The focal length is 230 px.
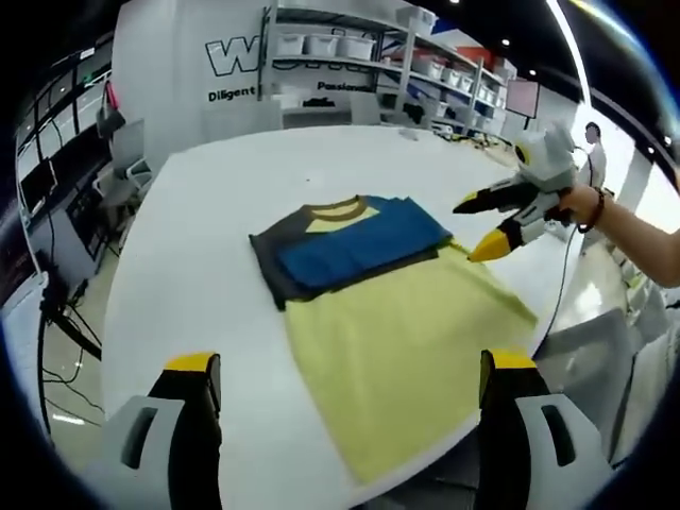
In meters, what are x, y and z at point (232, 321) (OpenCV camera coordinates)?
(-0.145, 0.085, 0.254)

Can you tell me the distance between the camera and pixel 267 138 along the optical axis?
2.665ft

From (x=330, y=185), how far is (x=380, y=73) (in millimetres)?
2956

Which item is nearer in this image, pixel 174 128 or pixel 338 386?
pixel 338 386

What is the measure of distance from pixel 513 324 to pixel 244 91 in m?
2.819

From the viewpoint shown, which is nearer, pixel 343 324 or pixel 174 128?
pixel 343 324

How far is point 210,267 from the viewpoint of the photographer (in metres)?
0.311

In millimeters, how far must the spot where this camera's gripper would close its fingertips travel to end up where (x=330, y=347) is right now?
134

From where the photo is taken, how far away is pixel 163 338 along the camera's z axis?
0.699 ft

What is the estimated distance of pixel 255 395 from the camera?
0.633 feet

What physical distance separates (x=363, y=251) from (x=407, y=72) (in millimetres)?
2623

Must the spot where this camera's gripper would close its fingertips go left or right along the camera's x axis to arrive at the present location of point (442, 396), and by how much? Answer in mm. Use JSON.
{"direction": "right", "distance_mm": 115}

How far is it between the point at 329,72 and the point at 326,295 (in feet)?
9.603

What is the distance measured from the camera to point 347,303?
29.2 centimetres

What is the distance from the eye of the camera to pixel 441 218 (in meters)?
0.470

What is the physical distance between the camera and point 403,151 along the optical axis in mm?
806

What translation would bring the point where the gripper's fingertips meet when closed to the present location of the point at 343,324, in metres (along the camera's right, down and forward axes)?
(0.001, 0.035, 0.145)

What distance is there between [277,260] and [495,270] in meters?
0.392

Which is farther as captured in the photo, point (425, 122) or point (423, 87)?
point (423, 87)

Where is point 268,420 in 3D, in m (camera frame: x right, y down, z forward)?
(-0.079, 0.170, 0.176)

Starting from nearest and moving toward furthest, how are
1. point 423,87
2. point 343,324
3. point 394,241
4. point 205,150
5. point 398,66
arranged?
point 343,324, point 394,241, point 205,150, point 398,66, point 423,87

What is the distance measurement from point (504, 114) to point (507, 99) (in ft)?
9.236

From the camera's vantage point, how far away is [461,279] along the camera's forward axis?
34.0cm

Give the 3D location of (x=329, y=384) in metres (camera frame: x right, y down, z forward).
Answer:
(-0.017, 0.139, 0.214)

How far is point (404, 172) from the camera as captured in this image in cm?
63.6

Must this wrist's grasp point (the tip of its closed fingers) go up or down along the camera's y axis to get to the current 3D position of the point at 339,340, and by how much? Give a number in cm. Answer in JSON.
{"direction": "down", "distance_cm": 5.1}

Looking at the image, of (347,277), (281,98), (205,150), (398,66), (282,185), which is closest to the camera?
(347,277)
